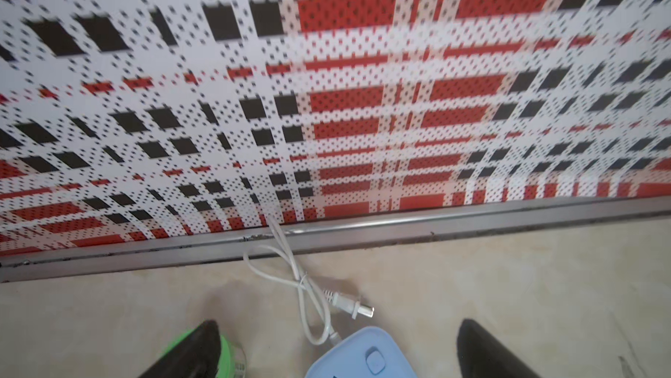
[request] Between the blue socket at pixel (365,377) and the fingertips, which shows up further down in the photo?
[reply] The blue socket at pixel (365,377).
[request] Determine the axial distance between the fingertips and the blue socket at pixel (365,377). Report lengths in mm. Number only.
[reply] 69
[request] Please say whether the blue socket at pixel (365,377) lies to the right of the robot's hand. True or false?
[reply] True.
